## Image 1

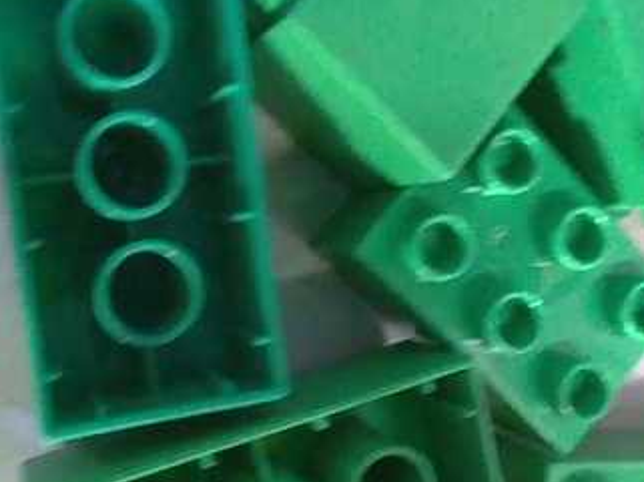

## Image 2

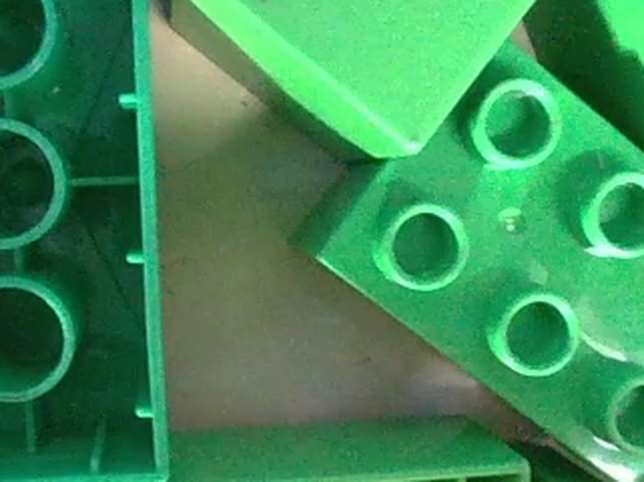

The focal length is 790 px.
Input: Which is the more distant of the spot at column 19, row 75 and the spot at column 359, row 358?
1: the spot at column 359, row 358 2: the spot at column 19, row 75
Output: 1
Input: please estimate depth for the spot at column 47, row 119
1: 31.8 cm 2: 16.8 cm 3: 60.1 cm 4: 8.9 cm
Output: 4
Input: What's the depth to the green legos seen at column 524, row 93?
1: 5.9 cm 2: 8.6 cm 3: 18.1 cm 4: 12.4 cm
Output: 2
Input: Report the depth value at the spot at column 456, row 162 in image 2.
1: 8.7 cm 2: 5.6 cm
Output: 1
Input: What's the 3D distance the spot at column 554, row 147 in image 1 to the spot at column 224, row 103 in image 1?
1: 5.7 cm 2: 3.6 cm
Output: 1
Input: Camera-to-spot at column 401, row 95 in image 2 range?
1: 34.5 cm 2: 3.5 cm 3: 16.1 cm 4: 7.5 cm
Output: 4
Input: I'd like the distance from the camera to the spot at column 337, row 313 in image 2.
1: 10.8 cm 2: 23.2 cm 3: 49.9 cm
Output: 1
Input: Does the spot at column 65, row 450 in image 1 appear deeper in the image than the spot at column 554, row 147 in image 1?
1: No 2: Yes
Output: 1
